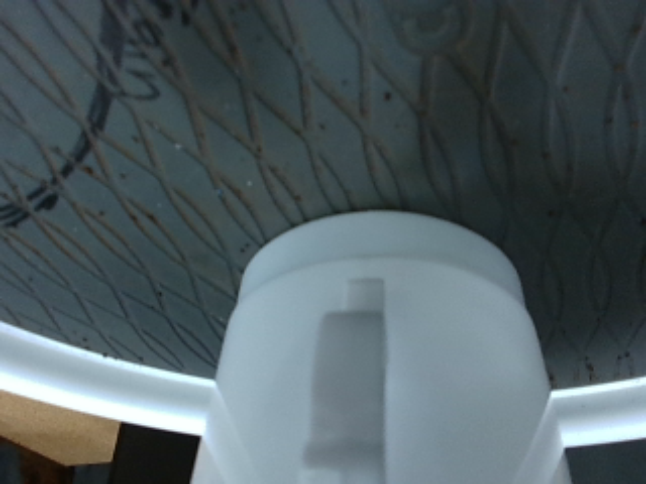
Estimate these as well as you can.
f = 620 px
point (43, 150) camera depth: 11.1 cm
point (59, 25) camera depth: 8.9 cm
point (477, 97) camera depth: 9.8 cm
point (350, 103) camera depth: 9.9 cm
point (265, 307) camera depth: 11.7 cm
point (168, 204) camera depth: 12.1 cm
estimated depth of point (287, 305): 11.3 cm
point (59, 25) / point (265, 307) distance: 5.8 cm
